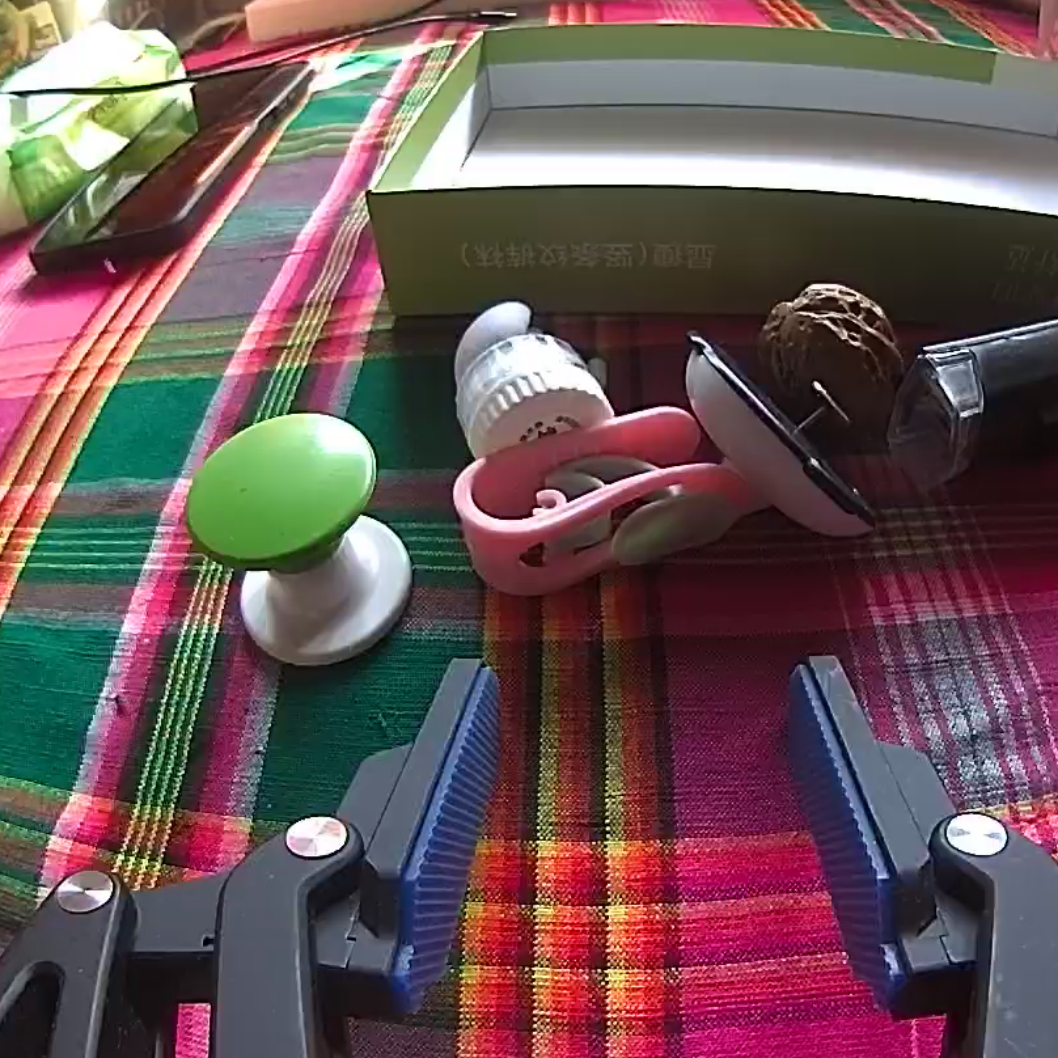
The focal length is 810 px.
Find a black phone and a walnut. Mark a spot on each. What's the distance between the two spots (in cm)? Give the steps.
Black phone: pixel (159, 187), depth ~ 25.2 cm
Walnut: pixel (828, 335), depth ~ 14.7 cm
Difference in the image plane ~ 23.3 cm
Depth difference = 25.2 - 14.7 = 10.5 cm
Straight-line distance = sqrt(difference in the image plane**2 + depth difference**2) = sqrt(23.3**2 + 10.5**2) = 25.6 cm
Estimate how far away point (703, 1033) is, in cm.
9.0
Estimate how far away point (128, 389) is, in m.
0.184
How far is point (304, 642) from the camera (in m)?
0.129
